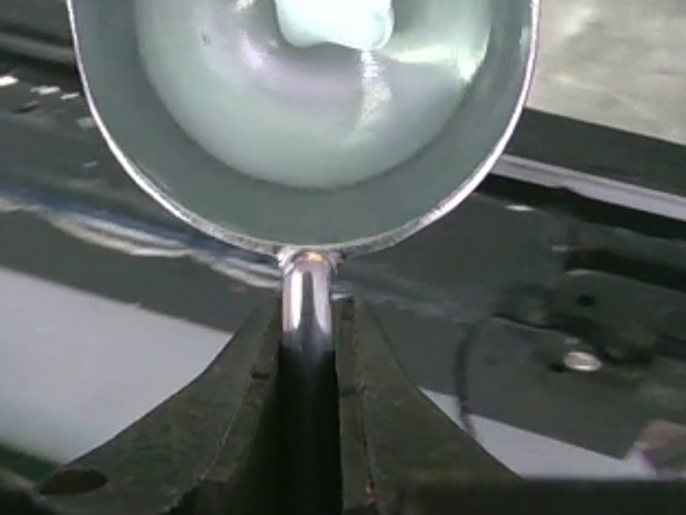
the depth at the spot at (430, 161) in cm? Roughly 11.8 centimeters.
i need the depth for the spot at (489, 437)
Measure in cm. Roughly 36.9 centimeters.
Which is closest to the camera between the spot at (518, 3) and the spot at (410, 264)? The spot at (518, 3) sits closer.
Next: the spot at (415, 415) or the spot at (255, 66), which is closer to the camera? It's the spot at (415, 415).
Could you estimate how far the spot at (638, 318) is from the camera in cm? 27.8 centimeters or so.
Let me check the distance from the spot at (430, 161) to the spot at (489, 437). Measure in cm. Just about 27.1 centimeters.
